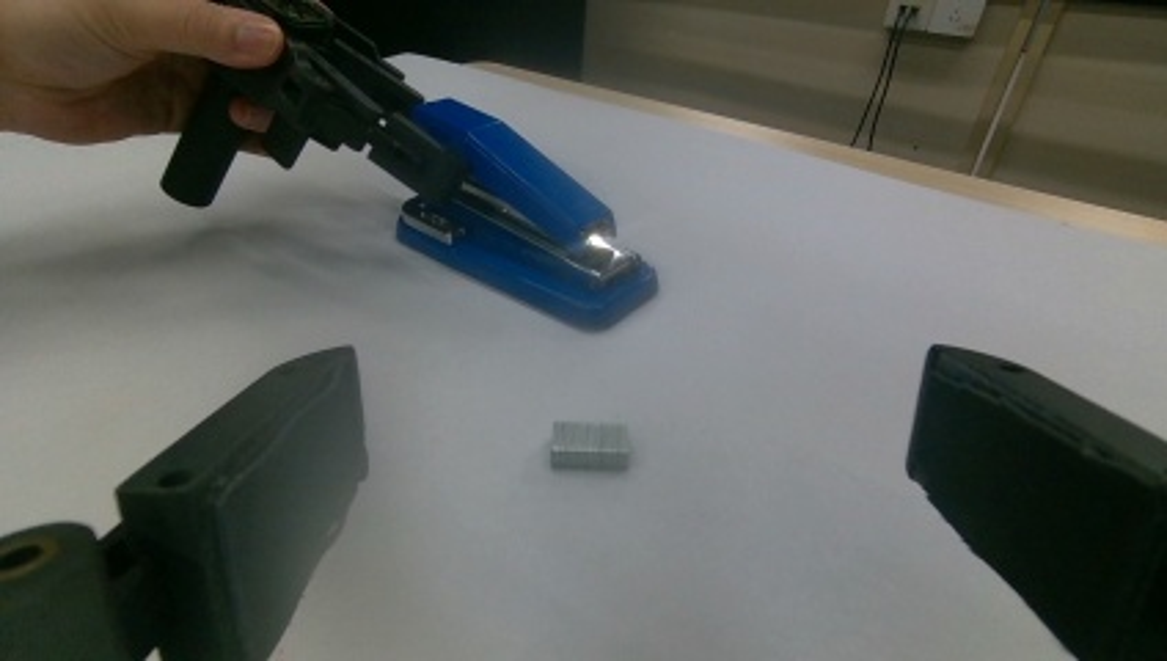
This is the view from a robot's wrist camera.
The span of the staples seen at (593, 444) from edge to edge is 1.5 centimetres.
